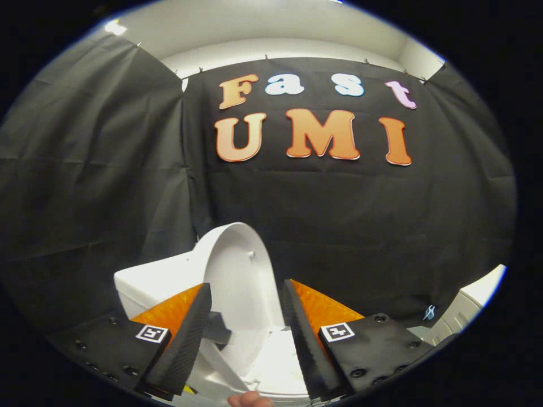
Determine whether the spot at pixel <190, 104> or the spot at pixel <123, 222> is closer to the camera. That would be the spot at pixel <123, 222>.
I'd like the distance from the camera to the spot at pixel <149, 225>. 81.4 centimeters from the camera.
Distance of the spot at pixel <249, 148> from the lens? Maybe 102.1 centimeters.
160 centimeters: is the spot at pixel <180, 228> farther than that from the camera? Return a boolean. False
